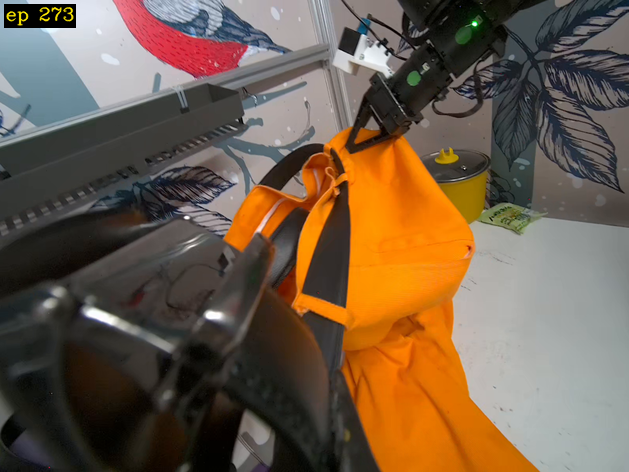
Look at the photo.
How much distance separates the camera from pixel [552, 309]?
Its depth is about 40.0 centimeters.
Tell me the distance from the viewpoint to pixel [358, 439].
The camera is 6.6 centimeters from pixel [358, 439].
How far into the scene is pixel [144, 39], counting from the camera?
Somewhere near 49.7 centimeters.
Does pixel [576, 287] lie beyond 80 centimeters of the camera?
No.
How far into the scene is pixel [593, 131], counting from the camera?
I'd say 47.5 centimeters.
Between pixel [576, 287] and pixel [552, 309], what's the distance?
6.3 centimeters
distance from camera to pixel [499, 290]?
Estimated at 45.3 centimeters.
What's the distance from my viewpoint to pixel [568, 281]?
Around 42.8 centimeters.
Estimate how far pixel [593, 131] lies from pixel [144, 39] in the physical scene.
Roughly 85.5 centimeters.
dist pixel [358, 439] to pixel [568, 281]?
Straight line: 54.7 centimeters.
